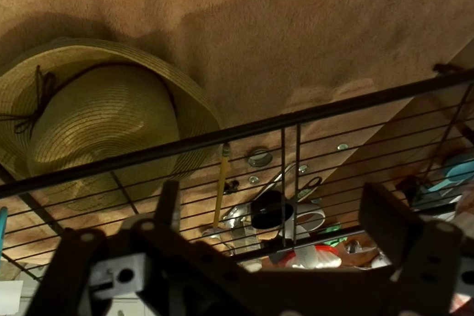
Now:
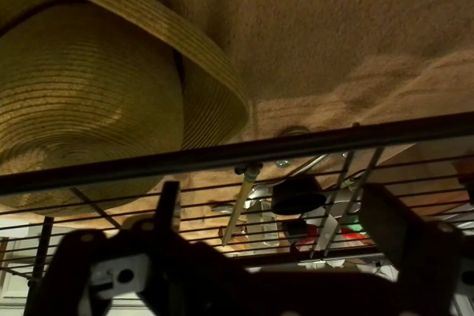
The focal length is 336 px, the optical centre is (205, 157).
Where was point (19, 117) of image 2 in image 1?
[84, 127]
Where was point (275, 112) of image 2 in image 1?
hidden
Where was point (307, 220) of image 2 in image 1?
[282, 234]
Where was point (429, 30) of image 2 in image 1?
[328, 69]
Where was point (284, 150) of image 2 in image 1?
[242, 132]
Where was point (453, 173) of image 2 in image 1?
[388, 179]
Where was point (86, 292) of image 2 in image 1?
on the gripper
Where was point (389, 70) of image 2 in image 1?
[312, 97]
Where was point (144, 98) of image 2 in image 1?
[155, 115]
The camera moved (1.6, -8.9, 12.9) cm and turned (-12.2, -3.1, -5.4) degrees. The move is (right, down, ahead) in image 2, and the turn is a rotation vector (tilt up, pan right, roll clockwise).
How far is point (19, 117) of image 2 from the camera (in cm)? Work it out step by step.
Match in image 1: (84, 127)
Lens distortion: small
With the camera's turn undone = (84, 127) rotated by (12.2, 3.1, 5.4) degrees = (106, 43)
Disparity in x = 106 - 19 = 87 px
Pixels from centre = 106 - 205 = -99 px
Depth = (focal length * move right - pixels from centre * move ahead) / disparity = (336 * 1.6 - (-99) * 12.9) / 87 = (537.6 - (-1277.1)) / 87 = 1814.7 / 87 = 20.9 cm
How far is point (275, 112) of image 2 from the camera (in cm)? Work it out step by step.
Match in image 1: hidden, so can't triangulate
Estimated depth ≈ 39.0 cm
